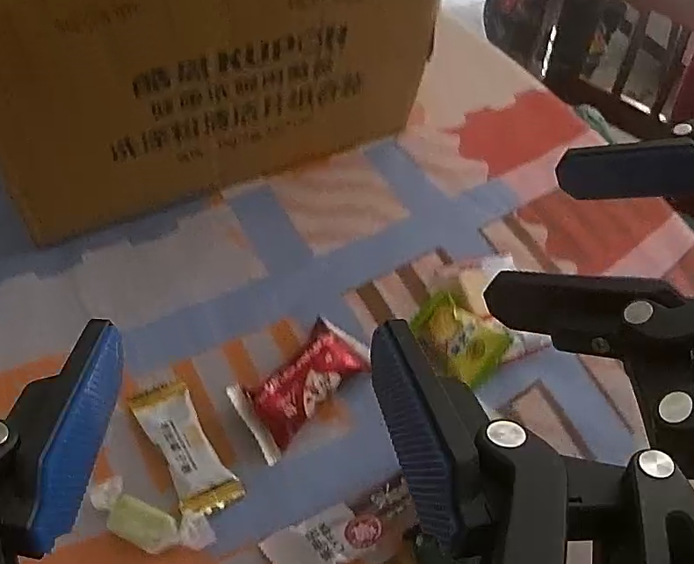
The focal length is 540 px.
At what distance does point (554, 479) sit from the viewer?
0.075 m

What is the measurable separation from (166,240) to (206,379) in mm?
80

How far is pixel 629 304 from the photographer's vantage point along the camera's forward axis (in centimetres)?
10.9

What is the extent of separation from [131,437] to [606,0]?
0.637 m

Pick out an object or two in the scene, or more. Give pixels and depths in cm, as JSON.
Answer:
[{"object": "white packet", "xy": [333, 532], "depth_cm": 18.8}, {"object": "open cardboard box", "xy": [192, 36], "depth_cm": 19.0}, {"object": "green packet", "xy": [460, 339], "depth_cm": 24.0}, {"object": "pale green candy", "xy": [144, 524], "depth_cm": 18.3}, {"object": "white-and-gold packet", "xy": [185, 449], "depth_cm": 20.1}, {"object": "red packet", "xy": [302, 383], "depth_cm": 21.5}]

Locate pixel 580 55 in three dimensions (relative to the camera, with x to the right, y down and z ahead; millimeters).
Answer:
(291, -253, 566)

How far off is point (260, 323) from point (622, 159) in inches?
6.60

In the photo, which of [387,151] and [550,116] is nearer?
[387,151]

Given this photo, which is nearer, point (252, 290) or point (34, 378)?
point (34, 378)

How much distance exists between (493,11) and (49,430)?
688 mm

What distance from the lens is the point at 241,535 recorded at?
0.195 metres

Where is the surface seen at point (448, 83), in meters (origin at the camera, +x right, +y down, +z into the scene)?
(0.077, -0.139, 0.366)

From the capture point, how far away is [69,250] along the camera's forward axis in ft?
0.820

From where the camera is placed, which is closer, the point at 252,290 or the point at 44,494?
the point at 44,494

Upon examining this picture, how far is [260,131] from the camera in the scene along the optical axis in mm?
261

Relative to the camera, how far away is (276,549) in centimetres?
19.3

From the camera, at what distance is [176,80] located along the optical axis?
20.5 cm

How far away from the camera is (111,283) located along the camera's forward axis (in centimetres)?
24.5
